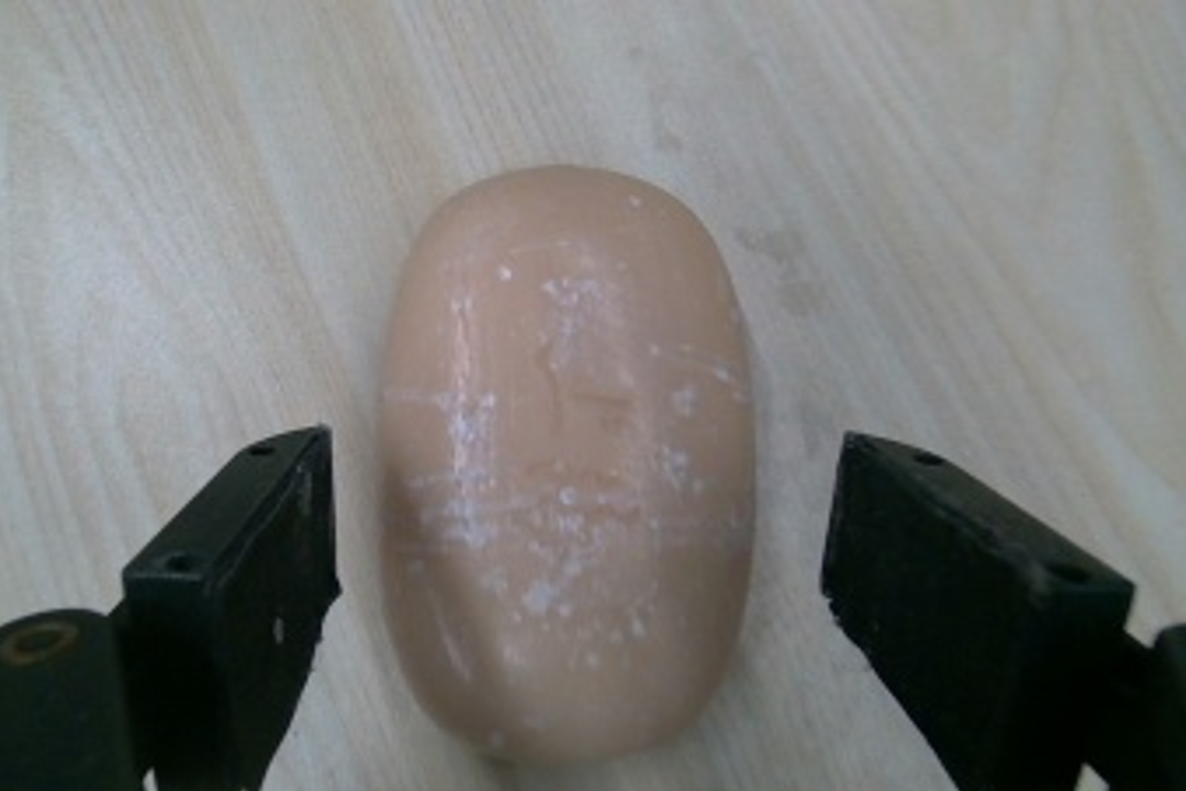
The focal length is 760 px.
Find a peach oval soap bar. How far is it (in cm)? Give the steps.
Position in the image: (565, 425)
Edge pixels: (566, 169), (566, 761)
Apparent size = 761 − 169 = 592 px
Real size ≈ 8.9 cm
Depth = focal length × real size / apparent size = 760 × 8.9 / 592 = 11.4 cm
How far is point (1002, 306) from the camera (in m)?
0.138
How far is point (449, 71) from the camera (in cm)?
14.0
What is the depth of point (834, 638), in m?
0.133
